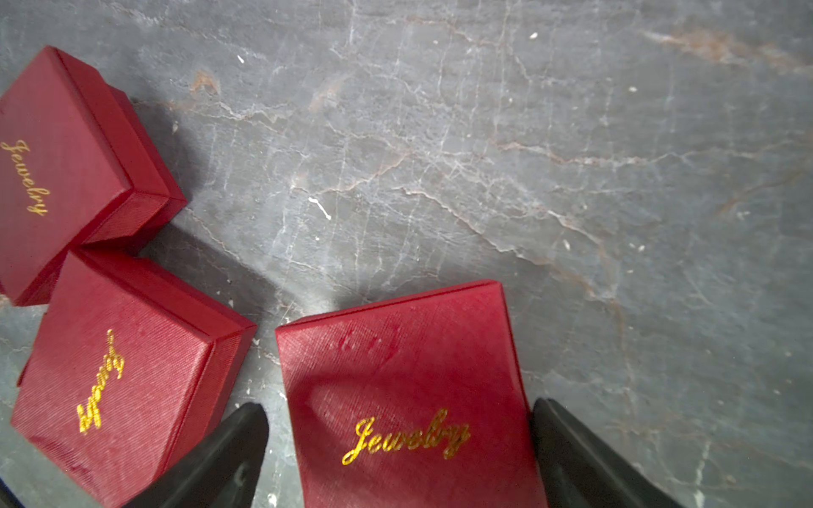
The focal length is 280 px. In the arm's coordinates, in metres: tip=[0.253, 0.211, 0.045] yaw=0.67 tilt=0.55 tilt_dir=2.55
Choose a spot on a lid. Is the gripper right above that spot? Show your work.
Lid: pixel (396, 361)
Spot straight below the gripper: (400, 415)
Offset right in the image ≈ -0.001 m
Offset up in the image ≈ 0.016 m
Image right, in the arm's axes = (cos(yaw), sin(yaw)) = (cos(0.67), sin(0.67)) = (0.784, 0.621)
Image up, in the arm's axes = (-sin(yaw), cos(yaw)) = (-0.621, 0.784)
Move = offset right × image right + offset up × image up = -0.001 × (0.784, 0.621) + 0.016 × (-0.621, 0.784) = (-0.011, 0.012) m
New position = tip + move = (0.253, 0.211) + (-0.011, 0.012) = (0.242, 0.223) m
Distance to move = √((-0.011)² + 0.012²) = 0.016 m
Lined up (within 0.02 m)? 0.016 < 0.02, so yes
